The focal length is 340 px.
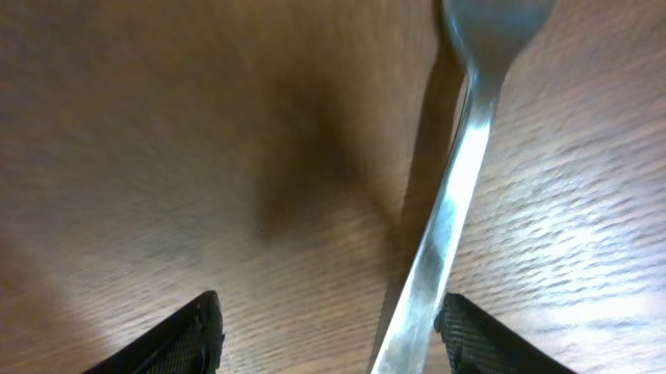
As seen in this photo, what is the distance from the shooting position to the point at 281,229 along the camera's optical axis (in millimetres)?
103

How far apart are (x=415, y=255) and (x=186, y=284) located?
7.6 cm

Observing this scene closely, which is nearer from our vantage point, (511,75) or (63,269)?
(511,75)

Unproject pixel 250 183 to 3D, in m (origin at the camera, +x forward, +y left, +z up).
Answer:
(0.098, 0.023, 0.001)

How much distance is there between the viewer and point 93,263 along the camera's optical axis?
11.3cm

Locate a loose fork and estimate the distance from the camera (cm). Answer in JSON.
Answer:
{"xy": [457, 178], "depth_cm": 9.2}

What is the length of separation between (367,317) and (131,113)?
0.313 feet

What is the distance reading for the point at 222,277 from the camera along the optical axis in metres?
0.11

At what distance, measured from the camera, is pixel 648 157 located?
8.8 centimetres

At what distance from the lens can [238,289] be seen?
11.2 centimetres

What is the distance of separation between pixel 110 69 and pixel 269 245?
2.58 inches

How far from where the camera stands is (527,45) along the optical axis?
8.0 cm

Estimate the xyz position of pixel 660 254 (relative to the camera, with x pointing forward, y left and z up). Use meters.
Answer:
(0.098, -0.096, -0.020)

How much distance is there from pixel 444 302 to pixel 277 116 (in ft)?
0.23

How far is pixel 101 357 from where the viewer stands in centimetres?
12.9

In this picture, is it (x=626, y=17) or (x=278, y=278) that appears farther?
(x=278, y=278)

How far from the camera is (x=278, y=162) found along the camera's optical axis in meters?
0.10

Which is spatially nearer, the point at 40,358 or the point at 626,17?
the point at 626,17
